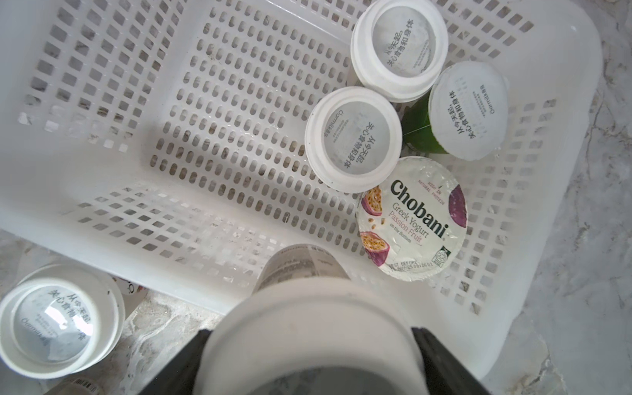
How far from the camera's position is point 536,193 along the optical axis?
0.186 metres

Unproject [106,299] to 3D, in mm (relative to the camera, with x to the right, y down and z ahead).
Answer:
(-145, 66, 180)

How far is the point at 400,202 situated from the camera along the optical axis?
0.212 metres

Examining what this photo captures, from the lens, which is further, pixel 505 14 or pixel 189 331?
pixel 189 331

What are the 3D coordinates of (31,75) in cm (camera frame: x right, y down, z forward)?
(-16.3, -6.5, 14.7)

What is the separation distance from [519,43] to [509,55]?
1.1 cm

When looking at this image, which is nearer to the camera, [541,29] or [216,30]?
[541,29]

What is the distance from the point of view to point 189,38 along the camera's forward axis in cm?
24.2

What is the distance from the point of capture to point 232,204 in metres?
0.251

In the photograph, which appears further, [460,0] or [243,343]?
[460,0]

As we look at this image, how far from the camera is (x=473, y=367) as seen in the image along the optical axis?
17.9 centimetres

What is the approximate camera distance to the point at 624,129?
1.021 feet

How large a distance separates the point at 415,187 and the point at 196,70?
0.729 ft

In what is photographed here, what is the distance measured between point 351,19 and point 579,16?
16.4 centimetres

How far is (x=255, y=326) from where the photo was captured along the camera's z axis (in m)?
0.069

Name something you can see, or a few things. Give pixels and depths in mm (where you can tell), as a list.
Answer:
- chobani cup [411,219]: 216 mm
- held cup [310,369]
- green-sided cup [467,111]: 203 mm

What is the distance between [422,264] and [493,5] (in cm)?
18.9

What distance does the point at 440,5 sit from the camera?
0.661ft
